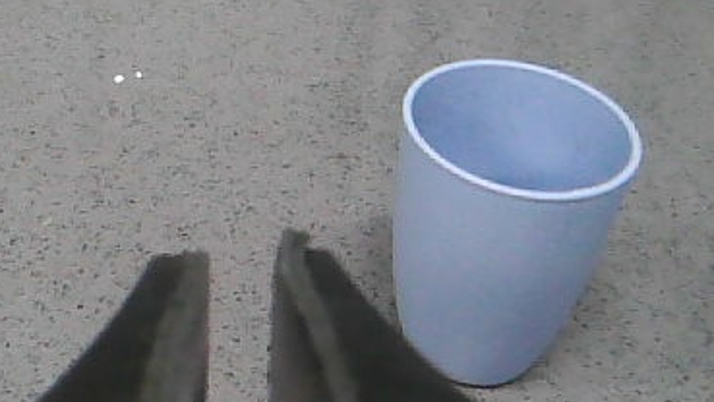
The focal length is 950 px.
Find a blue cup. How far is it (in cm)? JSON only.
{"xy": [517, 155], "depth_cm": 36.7}
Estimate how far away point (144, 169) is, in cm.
46.1
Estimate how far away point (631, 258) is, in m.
0.422
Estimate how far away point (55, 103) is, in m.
0.503
